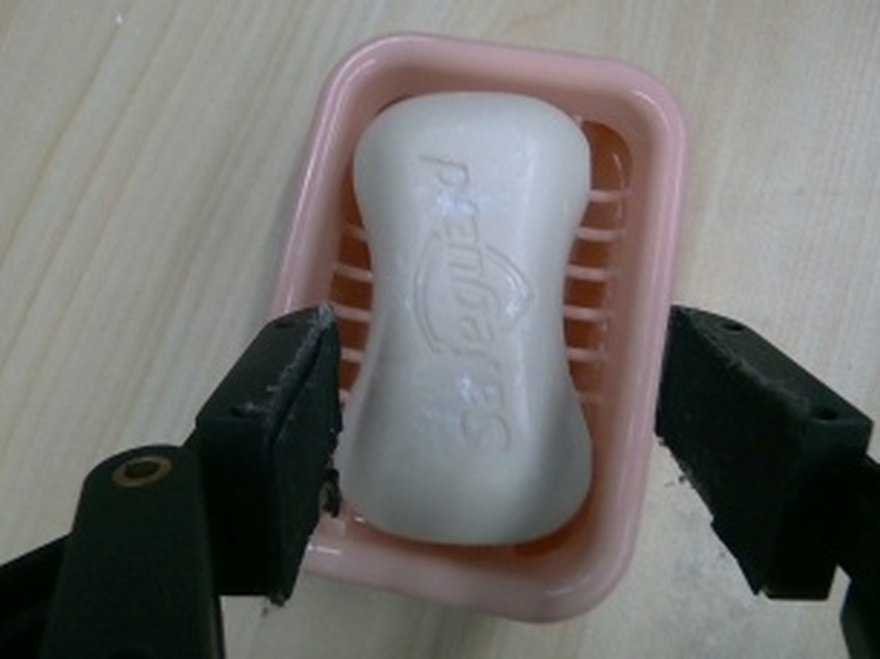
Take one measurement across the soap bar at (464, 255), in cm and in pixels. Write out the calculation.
Real size ≈ 9.0 cm
Endpoints: (464, 93), (464, 545)
Apparent size = 545 - 93 = 452 px
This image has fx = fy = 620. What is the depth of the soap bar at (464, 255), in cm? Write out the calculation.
Distance = focal length * real size / apparent size = 620 * 9.0 / 452 = 12.3 cm
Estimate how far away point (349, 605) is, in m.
0.156
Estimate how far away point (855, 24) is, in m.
0.173
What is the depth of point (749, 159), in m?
0.169
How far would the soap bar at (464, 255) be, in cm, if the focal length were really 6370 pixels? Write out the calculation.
Distance = focal length * real size / apparent size = 6370 * 9.0 / 452 = 126.8 cm
